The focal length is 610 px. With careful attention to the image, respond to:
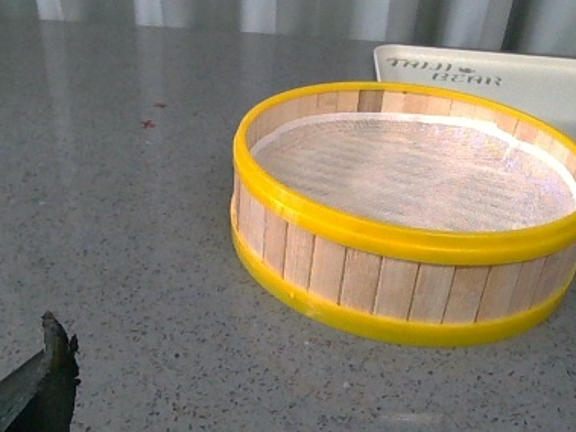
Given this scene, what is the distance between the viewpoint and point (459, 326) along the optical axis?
30.6 cm

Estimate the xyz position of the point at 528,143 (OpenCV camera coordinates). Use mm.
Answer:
(165, -49, 424)

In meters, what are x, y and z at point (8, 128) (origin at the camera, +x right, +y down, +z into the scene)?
(-0.240, -0.075, 0.513)

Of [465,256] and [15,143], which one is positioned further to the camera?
[15,143]

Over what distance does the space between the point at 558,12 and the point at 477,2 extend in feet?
0.345

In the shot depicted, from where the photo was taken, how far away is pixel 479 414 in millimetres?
275

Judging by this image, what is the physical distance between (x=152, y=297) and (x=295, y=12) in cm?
58.8

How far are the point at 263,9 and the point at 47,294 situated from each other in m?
0.582

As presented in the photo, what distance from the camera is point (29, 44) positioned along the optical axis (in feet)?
2.393

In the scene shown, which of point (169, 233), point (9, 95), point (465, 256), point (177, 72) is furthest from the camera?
point (177, 72)

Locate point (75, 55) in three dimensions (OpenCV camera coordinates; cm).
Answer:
(-24.9, -18.7, 70.4)

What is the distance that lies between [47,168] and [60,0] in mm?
439

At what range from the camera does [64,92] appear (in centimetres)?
59.7

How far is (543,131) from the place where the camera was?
0.411 meters

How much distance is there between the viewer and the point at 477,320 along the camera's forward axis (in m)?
0.306

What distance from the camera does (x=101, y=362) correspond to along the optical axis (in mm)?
287

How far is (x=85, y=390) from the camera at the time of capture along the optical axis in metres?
0.272

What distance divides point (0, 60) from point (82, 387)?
53.1 cm

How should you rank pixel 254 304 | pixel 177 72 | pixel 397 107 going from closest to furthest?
1. pixel 254 304
2. pixel 397 107
3. pixel 177 72

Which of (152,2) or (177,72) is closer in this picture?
(177,72)

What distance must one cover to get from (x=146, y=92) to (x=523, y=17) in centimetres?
52.3

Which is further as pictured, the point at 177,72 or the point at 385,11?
the point at 385,11

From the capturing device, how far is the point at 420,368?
0.298 meters
